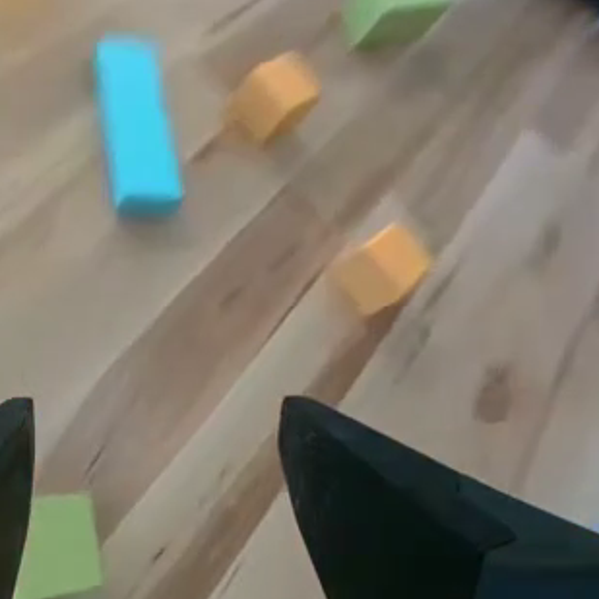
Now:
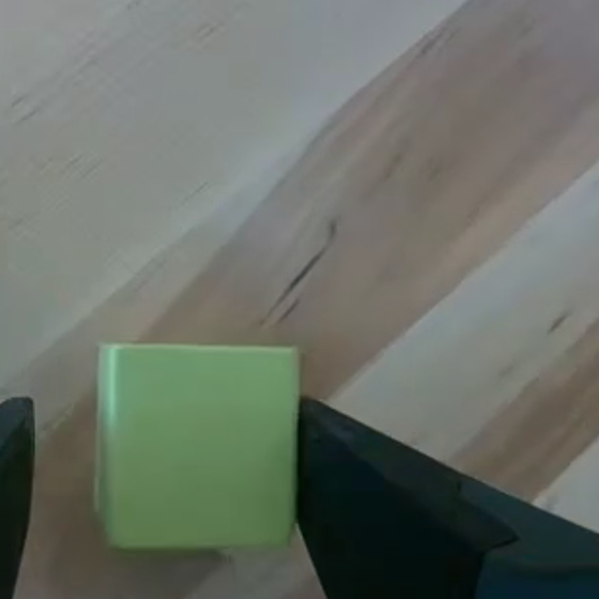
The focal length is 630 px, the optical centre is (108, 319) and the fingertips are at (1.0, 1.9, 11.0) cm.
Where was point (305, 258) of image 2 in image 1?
[97, 448]
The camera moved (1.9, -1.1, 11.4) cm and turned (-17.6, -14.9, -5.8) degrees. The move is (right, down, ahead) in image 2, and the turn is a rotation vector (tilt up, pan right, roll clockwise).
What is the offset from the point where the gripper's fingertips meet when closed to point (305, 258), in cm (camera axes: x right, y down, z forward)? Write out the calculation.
Match in image 1: (97, 448)
Lens distortion: small
Without the rotation = (97, 448) rotated by (17.6, 14.9, 5.8) degrees = (260, 259)
Disparity in x = 260 − 305 = -45 px
Pixels from centre = 260 − 108 = 152 px
Depth = (focal length × move right − pixels from centre × move ahead) / disparity = (630 × 1.9 − 152 × 11.4) / (-45) = (1197 − 1732.8) / (-45) = -535.8 / (-45) = 11.9 cm
Right of the camera = (x − centre x) × depth / focal length = (305 − 108) × 11.9 / 630 = 3.7 cm
Down from the camera = (y − centre y) × depth / focal length = (258 − 319) × 11.9 / 630 = -1.2 cm
From the fingertips = (right, down, depth) − fingertips = (3.7, -1.2, 11.9) − (1.0, 1.9, 11.0) = (2.7, -3.1, 0.9) cm
Would closing now pinch that exact spot? no
